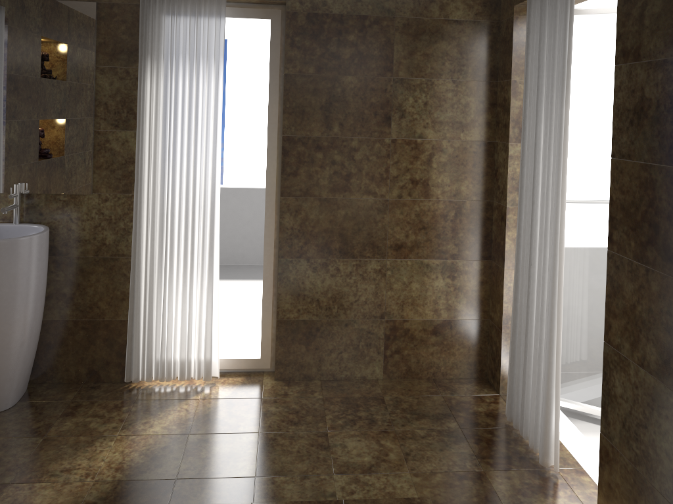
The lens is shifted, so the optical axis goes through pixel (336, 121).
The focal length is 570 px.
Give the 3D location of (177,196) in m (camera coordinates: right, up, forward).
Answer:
(-0.90, -0.43, 3.22)

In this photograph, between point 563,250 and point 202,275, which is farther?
point 202,275

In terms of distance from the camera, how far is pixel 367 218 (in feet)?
10.9

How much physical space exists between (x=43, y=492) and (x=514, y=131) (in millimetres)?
2767

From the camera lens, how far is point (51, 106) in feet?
10.3

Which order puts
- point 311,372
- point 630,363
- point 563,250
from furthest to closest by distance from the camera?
point 311,372 > point 563,250 > point 630,363

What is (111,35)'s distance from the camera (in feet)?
10.4

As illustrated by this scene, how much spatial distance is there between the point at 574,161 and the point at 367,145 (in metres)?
1.14

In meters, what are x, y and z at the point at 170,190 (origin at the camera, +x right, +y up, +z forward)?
(-0.94, -0.39, 3.21)

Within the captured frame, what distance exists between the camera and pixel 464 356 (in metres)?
3.40

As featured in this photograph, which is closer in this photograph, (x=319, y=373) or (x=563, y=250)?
(x=563, y=250)

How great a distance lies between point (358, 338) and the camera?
3335 millimetres

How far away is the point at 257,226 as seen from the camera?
5833mm

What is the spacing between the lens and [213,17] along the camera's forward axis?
321 cm

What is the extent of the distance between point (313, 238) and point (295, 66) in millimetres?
1003

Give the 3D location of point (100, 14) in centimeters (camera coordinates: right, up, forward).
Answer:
(-131, 60, 317)

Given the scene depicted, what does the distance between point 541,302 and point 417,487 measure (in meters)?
0.96

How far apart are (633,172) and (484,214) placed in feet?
4.61

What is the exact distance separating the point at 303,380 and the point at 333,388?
0.65 ft

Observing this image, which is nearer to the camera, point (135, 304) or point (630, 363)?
point (630, 363)

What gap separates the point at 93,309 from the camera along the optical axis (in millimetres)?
3194

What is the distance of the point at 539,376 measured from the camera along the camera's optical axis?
2.63 meters

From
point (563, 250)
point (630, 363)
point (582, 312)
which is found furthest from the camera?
point (582, 312)
